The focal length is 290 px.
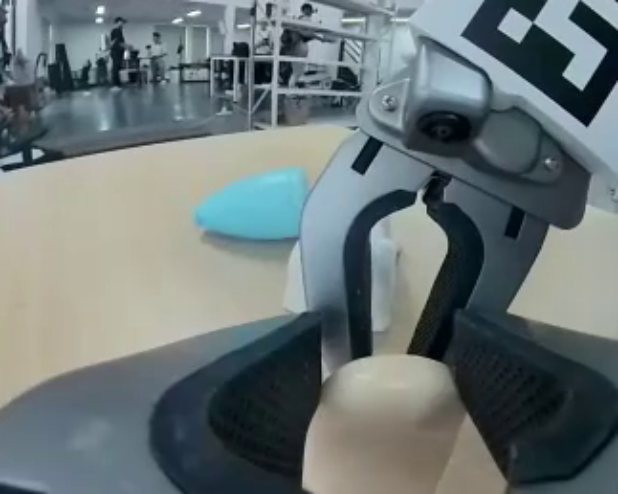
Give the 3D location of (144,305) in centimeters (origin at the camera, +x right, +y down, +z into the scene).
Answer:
(-15.6, 5.9, 27.7)

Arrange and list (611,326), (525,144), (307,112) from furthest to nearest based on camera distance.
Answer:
(307,112) > (611,326) > (525,144)

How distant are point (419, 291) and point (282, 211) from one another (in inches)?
6.67

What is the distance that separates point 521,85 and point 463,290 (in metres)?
0.091

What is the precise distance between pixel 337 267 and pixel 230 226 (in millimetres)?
233

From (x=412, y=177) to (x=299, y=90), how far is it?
3539 mm

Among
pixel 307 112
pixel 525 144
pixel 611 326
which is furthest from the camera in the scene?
pixel 307 112

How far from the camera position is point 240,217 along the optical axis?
329 mm

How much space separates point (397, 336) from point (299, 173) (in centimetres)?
19.8

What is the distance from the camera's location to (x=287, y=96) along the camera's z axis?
10.752 ft

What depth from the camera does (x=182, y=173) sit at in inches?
21.15

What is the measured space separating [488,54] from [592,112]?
0.157 feet

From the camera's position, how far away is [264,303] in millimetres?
281

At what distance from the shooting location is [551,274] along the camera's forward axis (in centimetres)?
28.8

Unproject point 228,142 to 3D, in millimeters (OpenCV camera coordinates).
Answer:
(-215, -258, 721)

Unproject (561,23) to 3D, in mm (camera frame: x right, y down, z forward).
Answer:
(91, -79, 58)

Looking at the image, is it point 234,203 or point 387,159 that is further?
point 234,203

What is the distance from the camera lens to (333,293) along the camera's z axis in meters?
0.135

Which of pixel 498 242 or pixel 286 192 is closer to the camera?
pixel 498 242

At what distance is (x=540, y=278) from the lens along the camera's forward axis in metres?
0.286

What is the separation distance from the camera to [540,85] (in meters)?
0.070

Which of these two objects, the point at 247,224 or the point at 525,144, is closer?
the point at 525,144

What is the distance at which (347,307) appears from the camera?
13.6 cm
